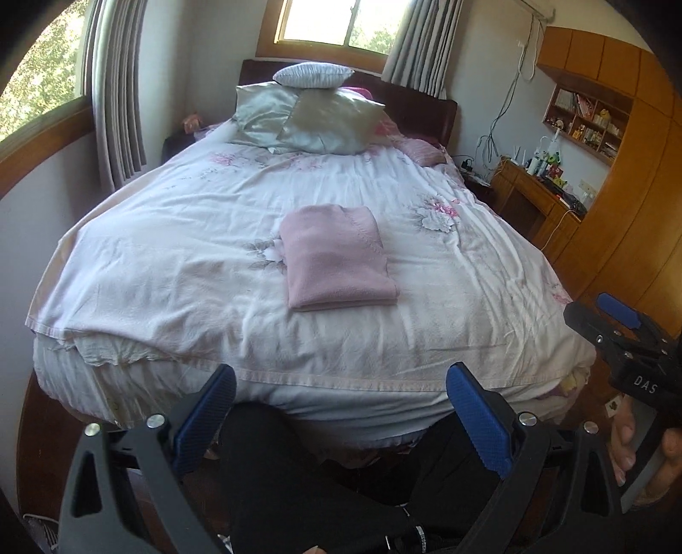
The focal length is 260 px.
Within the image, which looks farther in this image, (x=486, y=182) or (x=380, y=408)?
(x=486, y=182)

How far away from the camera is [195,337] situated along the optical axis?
37.9cm

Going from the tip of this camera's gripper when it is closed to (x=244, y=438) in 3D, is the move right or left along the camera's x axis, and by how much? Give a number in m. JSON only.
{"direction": "left", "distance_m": 0.147}

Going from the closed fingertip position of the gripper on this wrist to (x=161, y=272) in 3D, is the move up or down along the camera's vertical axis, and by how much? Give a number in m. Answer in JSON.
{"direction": "up", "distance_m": 0.066}

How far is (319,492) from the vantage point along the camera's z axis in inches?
11.04

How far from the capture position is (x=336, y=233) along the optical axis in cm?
54.2

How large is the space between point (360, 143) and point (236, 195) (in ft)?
2.482

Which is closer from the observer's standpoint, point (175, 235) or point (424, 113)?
point (175, 235)

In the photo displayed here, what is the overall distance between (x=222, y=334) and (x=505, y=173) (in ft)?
9.128

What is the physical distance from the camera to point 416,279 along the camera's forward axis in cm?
57.2

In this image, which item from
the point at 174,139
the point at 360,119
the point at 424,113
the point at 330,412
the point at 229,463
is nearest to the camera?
the point at 229,463

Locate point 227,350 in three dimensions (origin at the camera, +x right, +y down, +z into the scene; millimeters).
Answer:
(-187, 103, 396)

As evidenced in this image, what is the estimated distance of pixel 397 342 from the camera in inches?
18.17

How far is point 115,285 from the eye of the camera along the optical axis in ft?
1.166

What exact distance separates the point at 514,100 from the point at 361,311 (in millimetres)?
2768

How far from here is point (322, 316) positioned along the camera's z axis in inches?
18.14

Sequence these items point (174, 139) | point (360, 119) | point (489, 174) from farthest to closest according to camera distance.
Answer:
1. point (489, 174)
2. point (174, 139)
3. point (360, 119)

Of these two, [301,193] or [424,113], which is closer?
[301,193]

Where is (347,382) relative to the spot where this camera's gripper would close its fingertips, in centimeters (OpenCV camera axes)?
(1.1, 12.6, 30.1)

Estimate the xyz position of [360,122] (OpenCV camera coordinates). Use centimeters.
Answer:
(9.5, -80.9, 109.1)

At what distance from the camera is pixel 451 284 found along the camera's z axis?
584 mm

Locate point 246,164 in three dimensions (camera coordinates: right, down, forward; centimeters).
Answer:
(-35.2, -46.3, 85.4)

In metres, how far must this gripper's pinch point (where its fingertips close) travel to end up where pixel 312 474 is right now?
0.303

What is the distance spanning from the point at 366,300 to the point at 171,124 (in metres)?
2.137

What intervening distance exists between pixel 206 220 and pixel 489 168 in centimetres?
270.4

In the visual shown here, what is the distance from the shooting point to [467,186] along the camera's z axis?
2008mm

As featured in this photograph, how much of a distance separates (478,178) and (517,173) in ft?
1.415
